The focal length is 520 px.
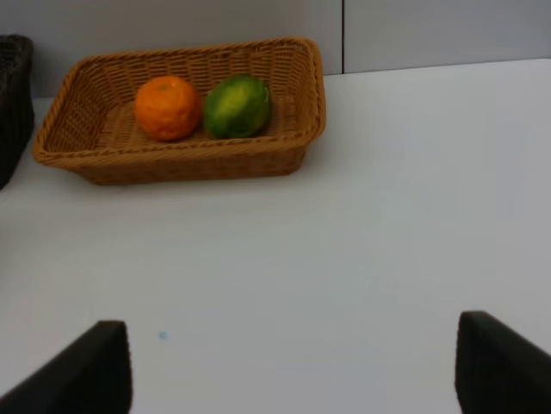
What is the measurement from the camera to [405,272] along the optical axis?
1.463 feet

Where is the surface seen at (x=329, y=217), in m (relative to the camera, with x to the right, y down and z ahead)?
(0.053, 0.006, 0.499)

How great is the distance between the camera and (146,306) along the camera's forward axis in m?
0.45

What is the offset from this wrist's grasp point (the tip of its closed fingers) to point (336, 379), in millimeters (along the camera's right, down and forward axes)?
(41, 94, 268)

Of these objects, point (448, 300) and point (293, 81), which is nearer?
point (448, 300)

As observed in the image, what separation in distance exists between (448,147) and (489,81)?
132 mm

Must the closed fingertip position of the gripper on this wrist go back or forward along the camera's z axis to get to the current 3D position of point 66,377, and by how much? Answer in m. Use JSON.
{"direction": "back", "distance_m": 0.028}

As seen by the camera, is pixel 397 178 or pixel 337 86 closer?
pixel 397 178

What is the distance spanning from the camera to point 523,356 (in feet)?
0.31

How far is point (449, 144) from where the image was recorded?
0.55 m

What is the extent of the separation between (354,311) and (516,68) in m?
0.40

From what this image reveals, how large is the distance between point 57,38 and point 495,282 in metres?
0.55

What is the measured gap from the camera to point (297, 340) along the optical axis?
41.4 cm

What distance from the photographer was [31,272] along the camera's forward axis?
49.2 centimetres

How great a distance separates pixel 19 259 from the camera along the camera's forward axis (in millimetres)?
505

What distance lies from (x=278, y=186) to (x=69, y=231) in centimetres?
21.5

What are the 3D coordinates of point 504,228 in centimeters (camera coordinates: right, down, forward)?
(20.6, 1.6, 46.7)

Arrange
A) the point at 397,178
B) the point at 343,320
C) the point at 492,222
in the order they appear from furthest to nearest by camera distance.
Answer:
the point at 397,178 → the point at 492,222 → the point at 343,320

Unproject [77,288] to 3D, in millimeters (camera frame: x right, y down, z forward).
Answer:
(-177, 69, 473)

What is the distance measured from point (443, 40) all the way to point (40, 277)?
513mm

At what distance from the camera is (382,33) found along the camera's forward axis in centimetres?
61.7

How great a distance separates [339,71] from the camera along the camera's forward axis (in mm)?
657

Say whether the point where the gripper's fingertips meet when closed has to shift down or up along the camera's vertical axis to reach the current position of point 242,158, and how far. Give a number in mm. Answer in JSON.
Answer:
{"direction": "up", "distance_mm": 83}

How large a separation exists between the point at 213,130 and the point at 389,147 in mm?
188

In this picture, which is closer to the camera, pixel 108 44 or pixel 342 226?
pixel 342 226

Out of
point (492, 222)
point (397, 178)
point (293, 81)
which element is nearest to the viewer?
point (492, 222)

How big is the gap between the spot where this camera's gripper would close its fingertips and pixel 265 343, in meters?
0.30
